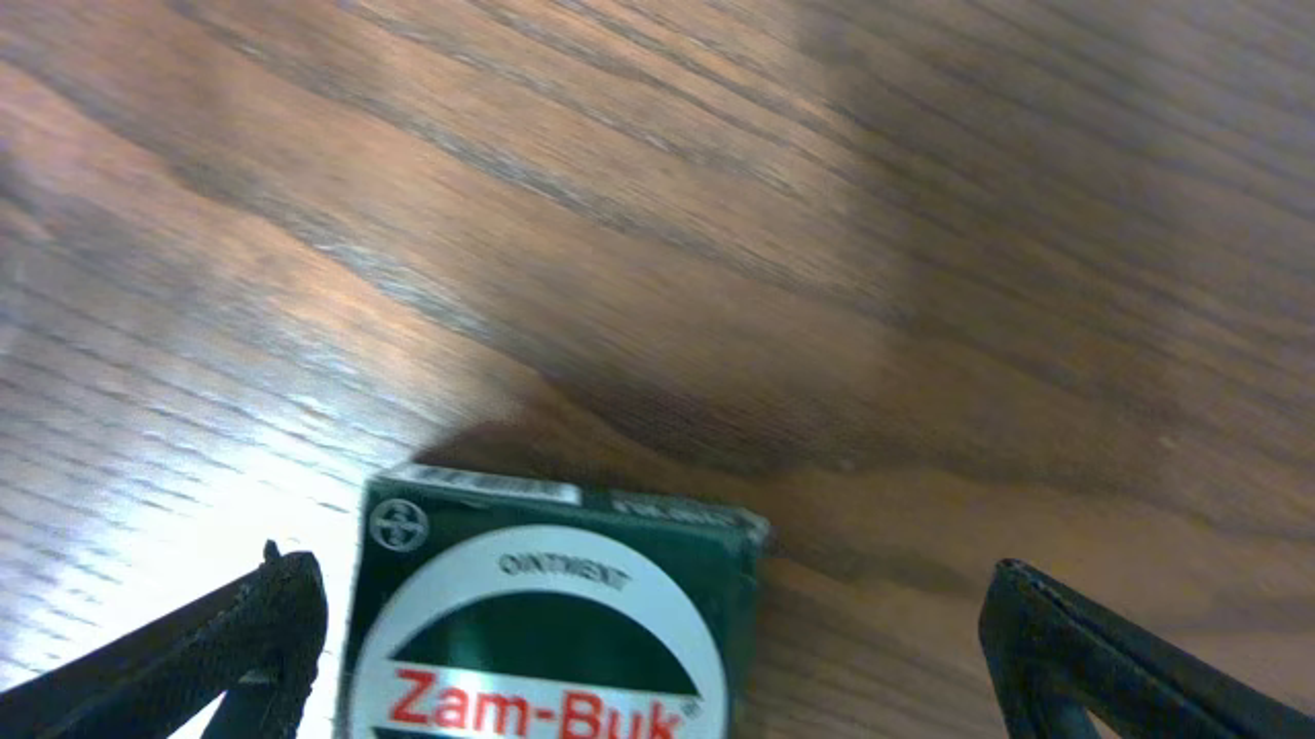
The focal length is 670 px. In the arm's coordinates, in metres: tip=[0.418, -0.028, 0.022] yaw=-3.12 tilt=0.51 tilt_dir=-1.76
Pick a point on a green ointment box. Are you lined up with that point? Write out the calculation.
Green ointment box: pixel (555, 598)
Spot straight below the gripper: (646, 600)
Error right in the picture ≈ -0.014 m
Error up in the picture ≈ 0.000 m
Picture right, in the arm's axes = (cos(yaw), sin(yaw)) = (cos(-3.12), sin(-3.12)) = (-1.000, -0.022)
Picture up, in the arm's axes = (-sin(yaw), cos(yaw)) = (0.022, -1.000)
Move = error right × picture right + error up × picture up = -0.014 × (-1.000, -0.022) + 0.000 × (0.022, -1.000) = (0.014, 0.000) m
Target = tip + move = (0.418, -0.028) + (0.014, 0.000) = (0.432, -0.028) m
Length of the move = √(0.014² + 0.000²) = 0.014 m
Lined up (within 0.02 m)? 0.014 < 0.02, so yes
